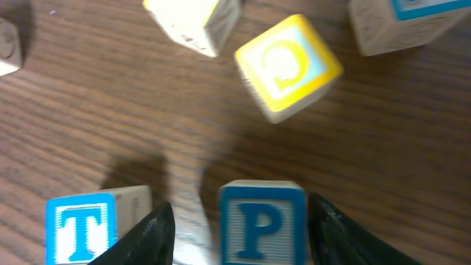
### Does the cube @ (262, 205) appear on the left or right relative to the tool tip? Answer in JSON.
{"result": "right"}

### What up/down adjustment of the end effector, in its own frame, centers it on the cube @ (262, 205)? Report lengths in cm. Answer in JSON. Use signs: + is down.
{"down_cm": -1.2}

